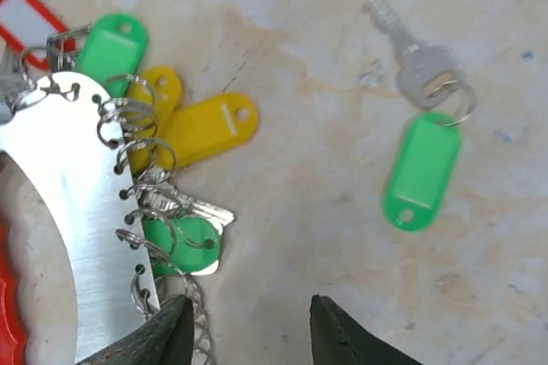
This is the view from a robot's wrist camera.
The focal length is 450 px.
What left-right shift would put the TCP in line with the red tag located at <6, 5>?
Left 10.7 centimetres.
Exercise: find the lateral displacement from the fingertips to the silver key located at <427, 65>.
Right 7.0 centimetres.
Does reaching the green key located at <429, 151> mean moving the hand left or right?
Right.
